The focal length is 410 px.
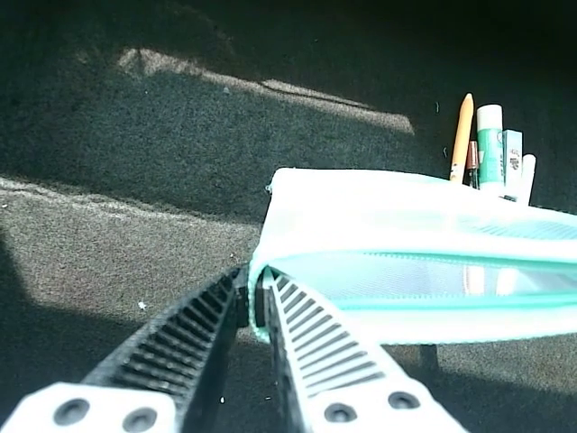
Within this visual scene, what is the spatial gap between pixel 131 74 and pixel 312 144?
0.146 meters

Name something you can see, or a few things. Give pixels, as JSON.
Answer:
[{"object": "pouch", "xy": [406, 262]}]

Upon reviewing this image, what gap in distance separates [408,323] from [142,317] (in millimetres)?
195

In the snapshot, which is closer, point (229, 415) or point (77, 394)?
point (77, 394)

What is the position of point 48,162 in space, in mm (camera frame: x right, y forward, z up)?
(-169, 289, 46)

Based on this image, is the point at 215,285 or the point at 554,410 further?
the point at 554,410

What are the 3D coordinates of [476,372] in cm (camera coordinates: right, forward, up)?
(14.4, 31.3, -11.0)

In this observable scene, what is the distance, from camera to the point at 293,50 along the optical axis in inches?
12.91

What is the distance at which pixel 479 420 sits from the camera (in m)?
0.308

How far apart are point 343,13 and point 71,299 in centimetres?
30.3

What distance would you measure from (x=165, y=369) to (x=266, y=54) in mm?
290

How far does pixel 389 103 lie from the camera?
0.334 metres

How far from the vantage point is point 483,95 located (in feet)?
1.141

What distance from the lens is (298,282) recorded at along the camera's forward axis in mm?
130

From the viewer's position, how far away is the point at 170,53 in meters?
0.313

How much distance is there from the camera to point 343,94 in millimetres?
329

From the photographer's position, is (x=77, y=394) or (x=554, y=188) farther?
(x=554, y=188)

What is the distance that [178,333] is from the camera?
0.100 meters
